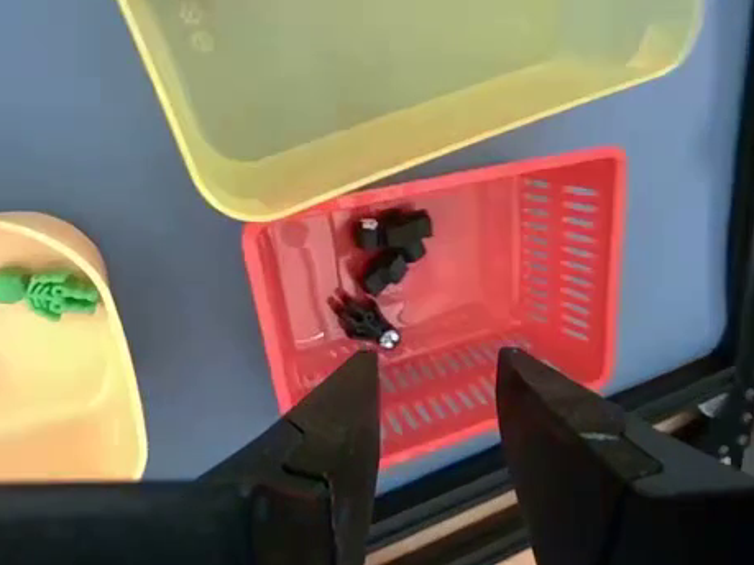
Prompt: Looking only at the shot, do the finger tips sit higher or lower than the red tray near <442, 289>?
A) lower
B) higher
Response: A

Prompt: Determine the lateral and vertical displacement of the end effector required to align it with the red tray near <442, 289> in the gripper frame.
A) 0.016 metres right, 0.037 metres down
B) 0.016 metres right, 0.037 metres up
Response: A

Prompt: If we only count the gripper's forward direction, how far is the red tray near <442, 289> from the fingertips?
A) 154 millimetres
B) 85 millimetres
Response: A

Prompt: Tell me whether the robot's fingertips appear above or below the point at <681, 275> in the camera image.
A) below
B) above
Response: A

